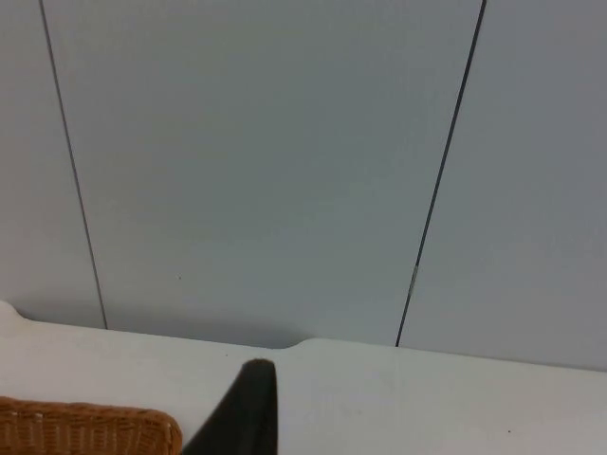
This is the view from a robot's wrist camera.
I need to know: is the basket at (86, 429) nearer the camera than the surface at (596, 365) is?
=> yes
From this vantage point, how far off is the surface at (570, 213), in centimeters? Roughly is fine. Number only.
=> 63
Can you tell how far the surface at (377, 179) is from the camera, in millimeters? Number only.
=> 620
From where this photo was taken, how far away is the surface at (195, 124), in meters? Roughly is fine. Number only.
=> 0.60
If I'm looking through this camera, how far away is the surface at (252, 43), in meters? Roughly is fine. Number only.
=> 0.54
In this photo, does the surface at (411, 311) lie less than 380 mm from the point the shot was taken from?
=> no
